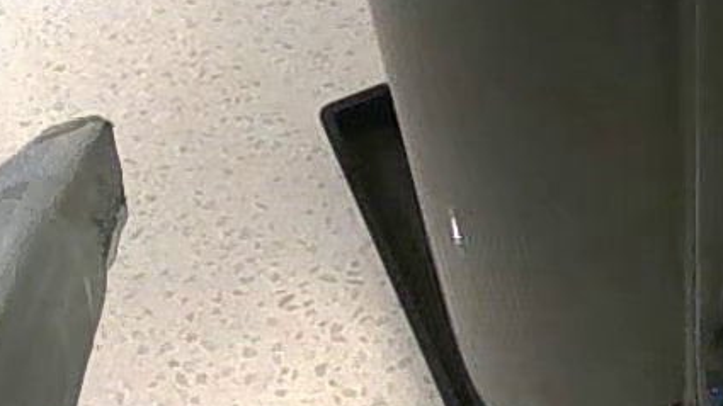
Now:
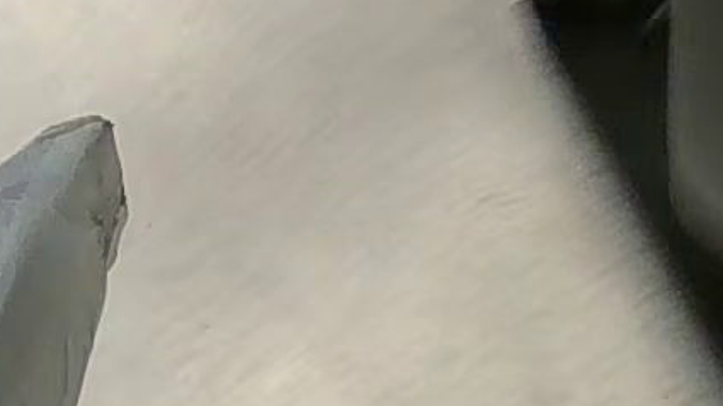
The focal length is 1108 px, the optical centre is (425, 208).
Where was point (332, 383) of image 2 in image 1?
out of view
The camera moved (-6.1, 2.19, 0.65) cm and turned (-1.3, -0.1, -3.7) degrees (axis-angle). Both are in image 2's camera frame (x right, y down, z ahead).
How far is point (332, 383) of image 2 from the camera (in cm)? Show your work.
Match in image 1: out of view, so can't triangulate
Depth by eye: about 28.3 cm
